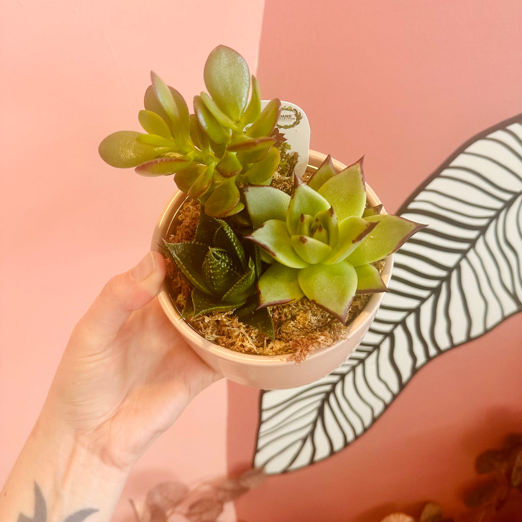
The estimated distance from the spot at pixel (33, 282) to the plant tag @ (292, 133) is 23 cm.
In this image, the depth of the plant tag @ (292, 133) is roughly 31 cm.
Measured point to point, the spot at pixel (298, 448) and the spot at pixel (431, 259) are 17 cm apart.
